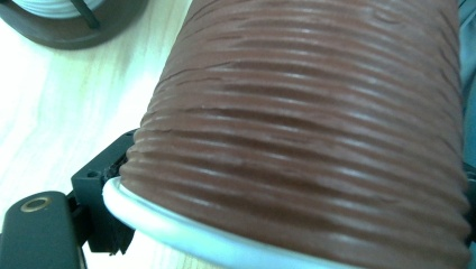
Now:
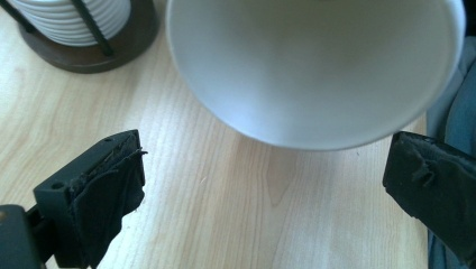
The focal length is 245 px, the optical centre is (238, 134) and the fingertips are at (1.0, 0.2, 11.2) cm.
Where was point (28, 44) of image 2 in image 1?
[2, 17]
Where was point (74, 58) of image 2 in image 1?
[56, 33]
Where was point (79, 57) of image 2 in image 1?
[61, 31]
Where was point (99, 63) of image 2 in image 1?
[84, 37]
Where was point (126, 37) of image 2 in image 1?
[112, 6]
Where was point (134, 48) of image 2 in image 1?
[122, 19]
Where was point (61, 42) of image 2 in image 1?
[39, 13]
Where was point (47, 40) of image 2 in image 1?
[23, 12]
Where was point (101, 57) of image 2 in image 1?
[86, 31]
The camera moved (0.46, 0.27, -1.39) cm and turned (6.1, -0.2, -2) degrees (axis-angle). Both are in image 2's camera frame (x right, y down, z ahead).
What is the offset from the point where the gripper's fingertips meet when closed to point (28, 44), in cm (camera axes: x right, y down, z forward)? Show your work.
In image 1: (2, 17)
Lens distortion: small, but the parallax is too slight for a reliable depth
Estimated depth ≈ 19.1 cm
Right of the camera ≈ -16.5 cm
Down from the camera ≈ -7.2 cm
From the fingertips = (right, down, depth) − fingertips = (-16.5, -7.2, 19.1) − (1.0, 0.2, 11.2) = (-17.5, -7.4, 7.9) cm
Would the fingertips close on that exact spot? no
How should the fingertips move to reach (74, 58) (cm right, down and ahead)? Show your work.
In image 1: (56, 33)
Lens distortion: small
With the camera's turn undone = (56, 33) rotated by (-6.1, 0.2, 2) degrees = (67, 57)
Shift in x = 67 − 74 = -7 px, too small to triangulate
Estimated depth ≈ 19.1 cm
Right of the camera = (x − centre x) × depth / focal length = (74 − 238) × 19.1 / 245 = -12.8 cm
Down from the camera = (y − centre y) × depth / focal length = (58 − 134) × 19.1 / 245 = -5.9 cm
From the fingertips = (right, down, depth) − fingertips = (-12.8, -5.9, 19.1) − (1.0, 0.2, 11.2) = (-13.8, -6.1, 7.9) cm
Would the fingertips close on that exact spot? no
